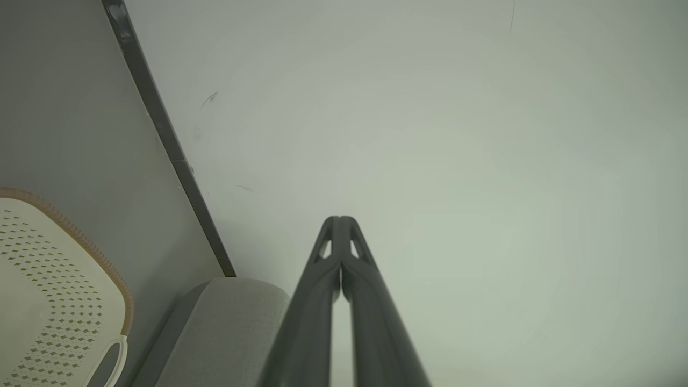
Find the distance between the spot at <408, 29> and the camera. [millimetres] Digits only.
606

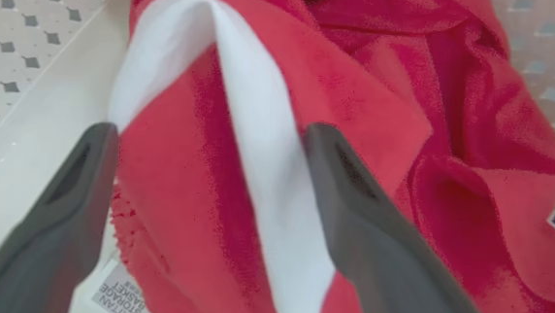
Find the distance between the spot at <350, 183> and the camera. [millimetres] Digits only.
92

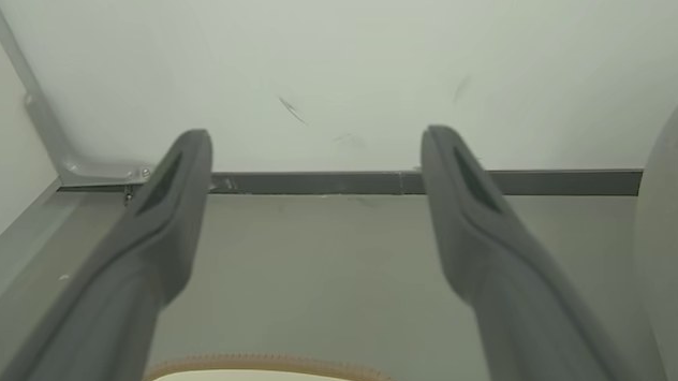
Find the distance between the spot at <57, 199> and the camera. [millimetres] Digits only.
1062

